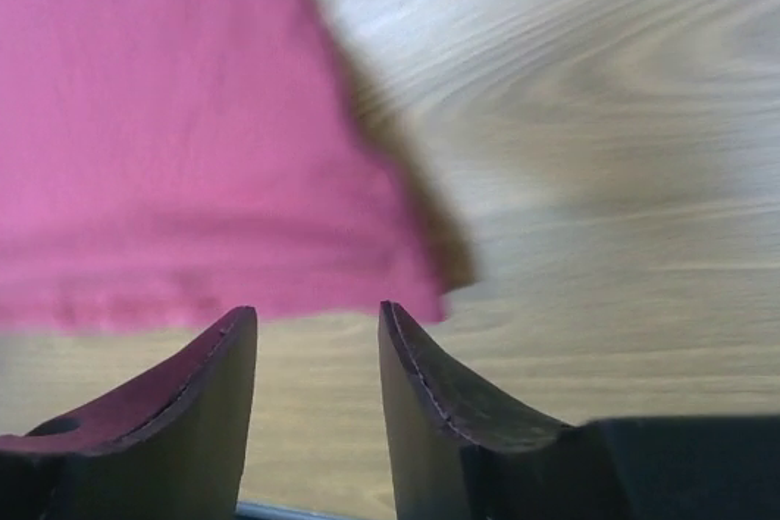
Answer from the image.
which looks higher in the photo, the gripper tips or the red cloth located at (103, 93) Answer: the red cloth located at (103, 93)
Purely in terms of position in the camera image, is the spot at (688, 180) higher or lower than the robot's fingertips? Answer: higher
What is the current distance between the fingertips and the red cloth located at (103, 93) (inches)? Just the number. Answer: 7.4
